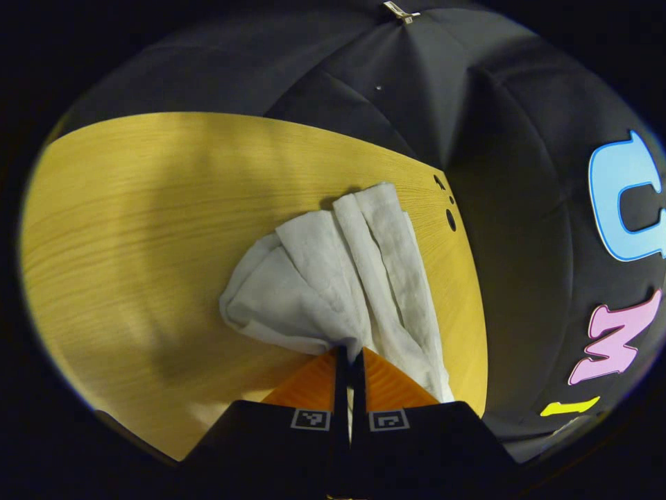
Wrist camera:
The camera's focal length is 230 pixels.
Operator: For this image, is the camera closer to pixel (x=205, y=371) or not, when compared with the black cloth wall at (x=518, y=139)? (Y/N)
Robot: Y
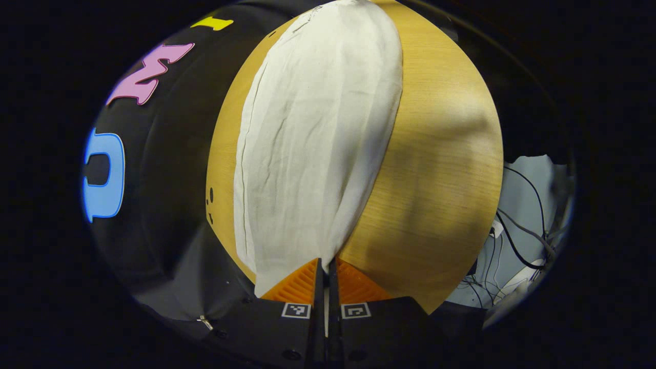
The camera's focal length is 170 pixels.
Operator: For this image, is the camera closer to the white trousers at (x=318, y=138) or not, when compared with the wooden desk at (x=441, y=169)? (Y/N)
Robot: N
